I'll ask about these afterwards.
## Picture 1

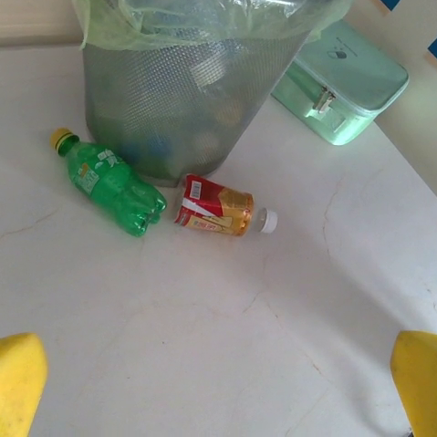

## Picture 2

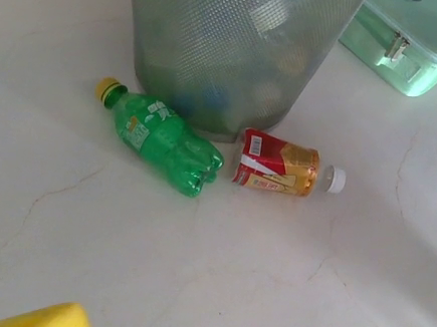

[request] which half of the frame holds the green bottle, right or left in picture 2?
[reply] left
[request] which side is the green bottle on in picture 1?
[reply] left
